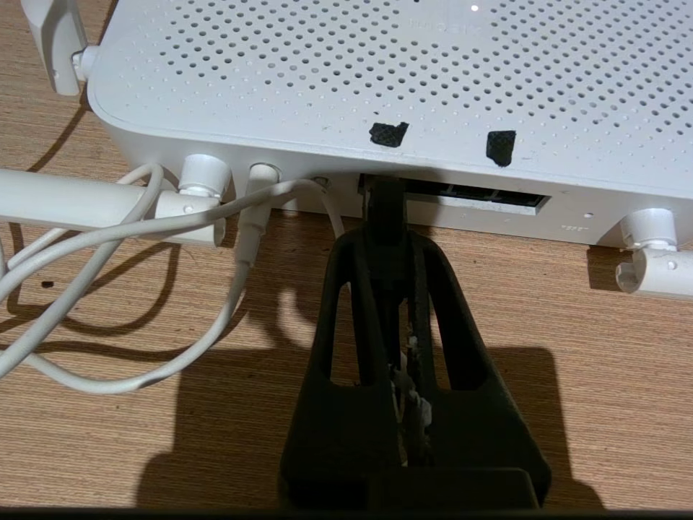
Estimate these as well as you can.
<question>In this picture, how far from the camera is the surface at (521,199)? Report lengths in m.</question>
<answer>It's 0.136m away.</answer>
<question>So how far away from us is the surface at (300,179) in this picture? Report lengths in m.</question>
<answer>0.133m, roughly.</answer>
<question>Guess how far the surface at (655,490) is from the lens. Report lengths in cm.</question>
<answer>It's 12.8cm away.</answer>
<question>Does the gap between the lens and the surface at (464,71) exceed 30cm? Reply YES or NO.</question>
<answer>NO</answer>
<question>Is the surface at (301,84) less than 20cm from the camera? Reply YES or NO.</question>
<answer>YES</answer>
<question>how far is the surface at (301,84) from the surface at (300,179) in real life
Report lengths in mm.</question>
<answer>About 26mm apart.</answer>
